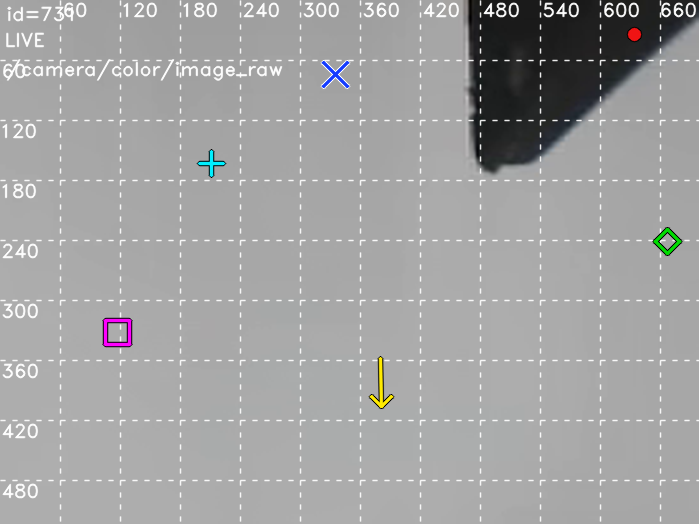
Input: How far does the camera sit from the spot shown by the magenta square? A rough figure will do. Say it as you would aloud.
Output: forty centimetres
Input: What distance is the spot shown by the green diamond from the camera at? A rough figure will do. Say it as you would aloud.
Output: thirty-nine centimetres
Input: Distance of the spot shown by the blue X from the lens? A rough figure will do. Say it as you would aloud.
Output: thirty-five centimetres
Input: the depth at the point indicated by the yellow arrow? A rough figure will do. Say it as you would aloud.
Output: forty-two centimetres
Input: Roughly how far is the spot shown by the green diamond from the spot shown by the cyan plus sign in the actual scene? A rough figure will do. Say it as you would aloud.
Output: fourteen centimetres
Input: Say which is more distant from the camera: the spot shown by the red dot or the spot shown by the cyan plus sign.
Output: the spot shown by the cyan plus sign
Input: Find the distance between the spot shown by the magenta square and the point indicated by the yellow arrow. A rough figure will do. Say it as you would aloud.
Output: nine centimetres
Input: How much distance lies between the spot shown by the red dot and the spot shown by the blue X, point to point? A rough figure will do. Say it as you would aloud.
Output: twenty-six centimetres
